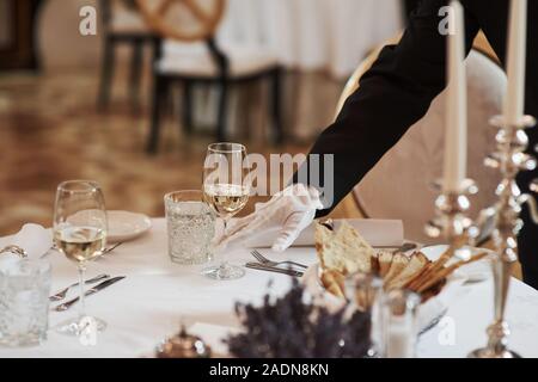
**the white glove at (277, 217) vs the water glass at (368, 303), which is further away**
The white glove

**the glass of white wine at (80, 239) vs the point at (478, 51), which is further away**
The point at (478, 51)

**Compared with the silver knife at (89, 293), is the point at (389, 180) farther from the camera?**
Yes

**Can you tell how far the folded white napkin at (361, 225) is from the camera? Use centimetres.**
207.5 centimetres

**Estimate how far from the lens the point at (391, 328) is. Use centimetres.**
157.2 centimetres

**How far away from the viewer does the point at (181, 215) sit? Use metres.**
2.013 metres

